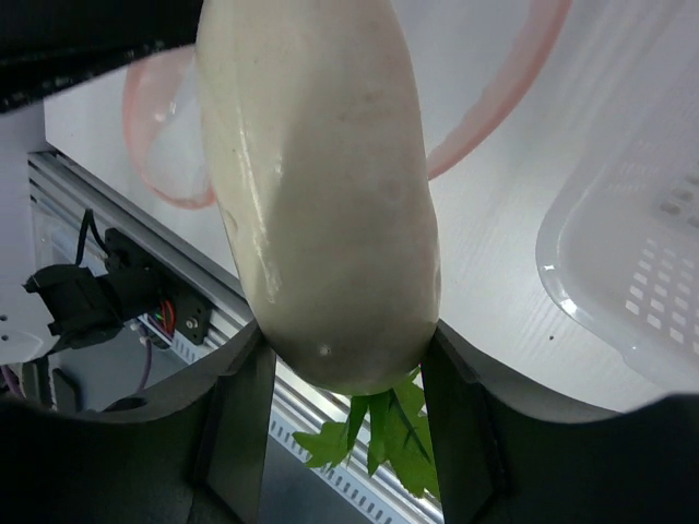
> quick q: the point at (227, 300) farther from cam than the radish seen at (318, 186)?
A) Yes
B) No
A
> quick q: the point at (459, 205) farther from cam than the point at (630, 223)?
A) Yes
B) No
A
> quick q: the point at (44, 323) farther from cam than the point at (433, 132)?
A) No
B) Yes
B
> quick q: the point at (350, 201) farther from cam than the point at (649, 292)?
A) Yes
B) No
B
